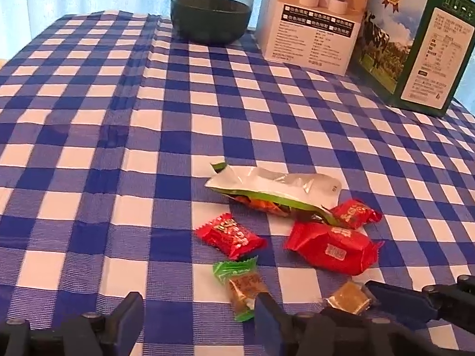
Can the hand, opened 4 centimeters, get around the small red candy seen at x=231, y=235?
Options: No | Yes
Yes
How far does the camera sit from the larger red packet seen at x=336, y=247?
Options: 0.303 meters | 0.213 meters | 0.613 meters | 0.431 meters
0.213 meters
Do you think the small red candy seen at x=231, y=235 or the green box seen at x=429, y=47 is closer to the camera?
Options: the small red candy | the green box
the small red candy
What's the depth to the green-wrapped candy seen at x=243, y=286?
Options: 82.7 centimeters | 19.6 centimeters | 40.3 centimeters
19.6 centimeters
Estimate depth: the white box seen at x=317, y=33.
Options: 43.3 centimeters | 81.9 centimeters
43.3 centimeters
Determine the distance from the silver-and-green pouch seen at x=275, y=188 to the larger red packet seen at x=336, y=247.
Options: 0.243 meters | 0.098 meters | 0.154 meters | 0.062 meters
0.062 meters
